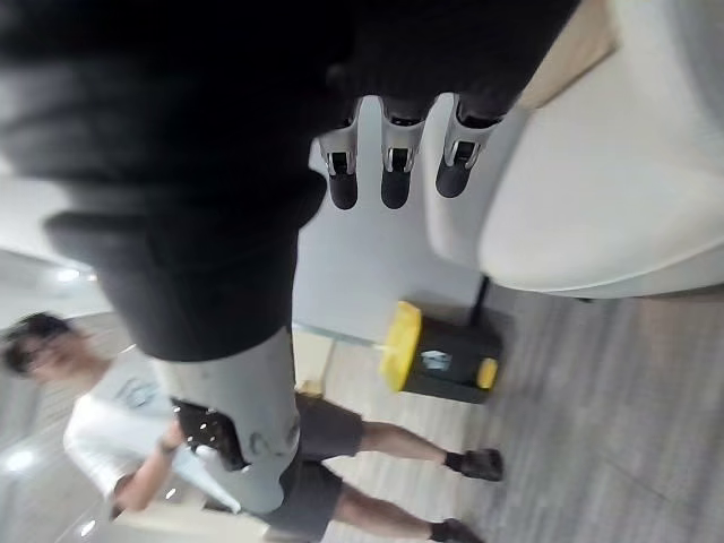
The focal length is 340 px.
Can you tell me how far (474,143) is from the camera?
0.12 meters

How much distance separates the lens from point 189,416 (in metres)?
0.10

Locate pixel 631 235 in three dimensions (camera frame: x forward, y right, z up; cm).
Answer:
(46.6, 38.2, 6.5)

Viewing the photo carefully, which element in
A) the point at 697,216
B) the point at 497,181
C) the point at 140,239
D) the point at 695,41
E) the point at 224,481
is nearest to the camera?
the point at 140,239

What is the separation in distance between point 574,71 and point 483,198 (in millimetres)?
369

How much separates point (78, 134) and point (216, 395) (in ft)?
0.24

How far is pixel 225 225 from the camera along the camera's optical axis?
6.6cm

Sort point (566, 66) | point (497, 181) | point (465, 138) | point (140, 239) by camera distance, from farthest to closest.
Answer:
point (497, 181) > point (566, 66) > point (465, 138) > point (140, 239)

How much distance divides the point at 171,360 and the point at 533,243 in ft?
2.43

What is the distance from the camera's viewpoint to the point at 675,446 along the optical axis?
0.68 m

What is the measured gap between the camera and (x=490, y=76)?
0.212ft

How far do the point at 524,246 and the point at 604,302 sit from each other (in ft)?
1.56

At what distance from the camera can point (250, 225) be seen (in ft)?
0.22

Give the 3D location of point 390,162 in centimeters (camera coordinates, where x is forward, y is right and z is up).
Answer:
(17.8, 1.9, 6.3)

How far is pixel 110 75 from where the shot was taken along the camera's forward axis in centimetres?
4.5

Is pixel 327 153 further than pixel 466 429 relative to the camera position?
No

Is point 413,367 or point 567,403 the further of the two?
point 413,367

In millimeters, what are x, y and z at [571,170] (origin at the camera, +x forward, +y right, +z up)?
(625, 401, 208)

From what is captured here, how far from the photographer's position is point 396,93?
62 mm

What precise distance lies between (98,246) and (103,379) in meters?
1.36

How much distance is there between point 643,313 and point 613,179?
20.95 inches

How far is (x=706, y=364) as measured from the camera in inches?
26.44

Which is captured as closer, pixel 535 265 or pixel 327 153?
pixel 327 153
